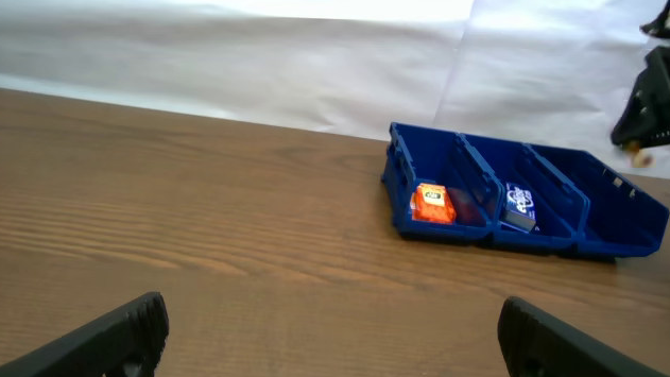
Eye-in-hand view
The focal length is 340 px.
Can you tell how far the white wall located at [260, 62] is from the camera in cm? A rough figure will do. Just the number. 56
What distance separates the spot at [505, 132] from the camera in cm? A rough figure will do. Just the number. 65
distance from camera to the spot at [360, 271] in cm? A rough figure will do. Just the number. 35
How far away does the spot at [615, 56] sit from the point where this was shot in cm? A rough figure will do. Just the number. 58
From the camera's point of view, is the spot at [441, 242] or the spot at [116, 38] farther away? spot at [116, 38]
